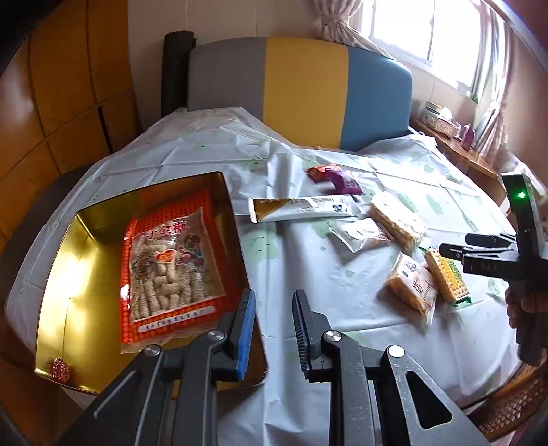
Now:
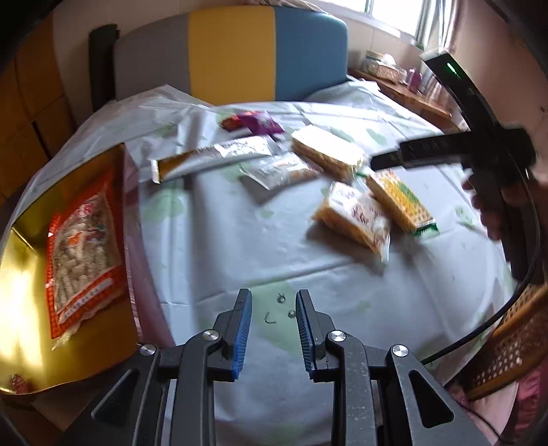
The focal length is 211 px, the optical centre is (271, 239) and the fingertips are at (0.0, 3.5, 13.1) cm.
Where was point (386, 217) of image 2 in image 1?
[435, 289]
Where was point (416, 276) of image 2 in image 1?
[448, 338]
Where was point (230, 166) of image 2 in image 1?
[319, 220]
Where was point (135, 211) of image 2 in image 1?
[239, 249]
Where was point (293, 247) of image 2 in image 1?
[367, 305]
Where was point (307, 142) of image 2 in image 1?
[382, 210]
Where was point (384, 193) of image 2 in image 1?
[437, 267]
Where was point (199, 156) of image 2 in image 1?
[294, 206]
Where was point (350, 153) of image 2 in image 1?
[415, 226]
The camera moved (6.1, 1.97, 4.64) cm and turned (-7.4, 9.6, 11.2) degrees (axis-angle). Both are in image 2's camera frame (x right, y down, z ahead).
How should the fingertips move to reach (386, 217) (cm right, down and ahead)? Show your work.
In image 1: (435, 289)
Lens distortion: too large to triangulate
Depth by eye ≈ 20.1 cm
Right of the camera ≈ 12.2 cm
Down from the camera ≈ -2.3 cm
Offset = (right, down, depth) - fingertips = (12.2, -2.3, 20.1) - (0.0, 3.5, 13.1) = (12.2, -5.8, 7.0) cm
Between the fingers? no
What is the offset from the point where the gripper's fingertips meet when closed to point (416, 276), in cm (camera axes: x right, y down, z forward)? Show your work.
In image 1: (448, 338)
Lens distortion: too large to triangulate
Depth by eye ≈ 17.8 cm
Right of the camera ≈ 15.0 cm
Down from the camera ≈ 3.8 cm
Offset = (right, down, depth) - fingertips = (15.0, 3.8, 17.8) - (0.0, 3.5, 13.1) = (15.0, 0.3, 4.7) cm
Between the fingers? no
